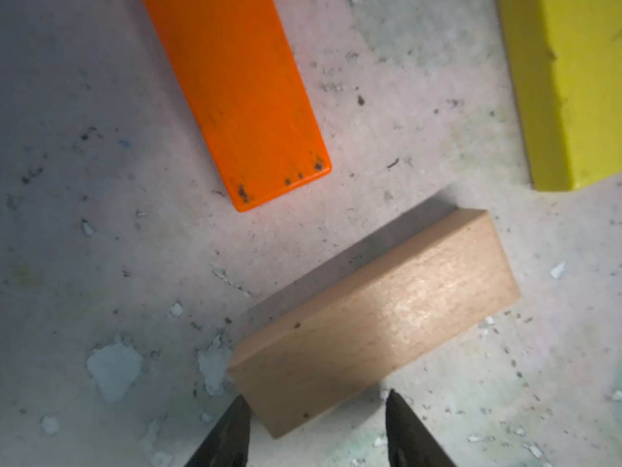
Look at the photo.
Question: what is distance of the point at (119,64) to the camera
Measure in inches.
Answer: About 3.0 in.

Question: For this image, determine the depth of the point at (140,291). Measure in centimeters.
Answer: About 8.5 cm.

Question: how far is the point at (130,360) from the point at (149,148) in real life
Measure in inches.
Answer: About 2.6 in.

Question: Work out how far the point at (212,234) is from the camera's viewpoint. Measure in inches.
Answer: About 3.3 in.

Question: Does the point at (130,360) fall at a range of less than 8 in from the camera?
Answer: Yep.

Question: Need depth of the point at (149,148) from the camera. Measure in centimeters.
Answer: About 7.9 cm.

